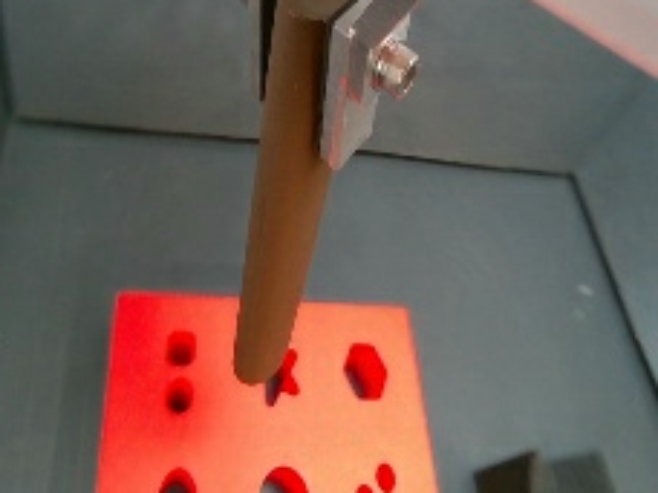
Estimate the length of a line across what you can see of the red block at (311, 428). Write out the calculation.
Physical size ≈ 22.6 cm
Opposite edges: (105, 428), (425, 428)
Size in the image = 425 - 105 = 320 px
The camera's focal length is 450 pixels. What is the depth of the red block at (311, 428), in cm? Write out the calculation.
Depth = focal length · physical size / size in the image = 450 · 22.6 / 320 = 31.8 cm
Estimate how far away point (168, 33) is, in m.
0.43
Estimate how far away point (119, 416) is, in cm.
29.2
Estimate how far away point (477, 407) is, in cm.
41.0
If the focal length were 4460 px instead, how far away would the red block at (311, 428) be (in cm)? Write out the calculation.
Depth = focal length · physical size / size in the image = 4460 · 22.6 / 320 = 315.0 cm
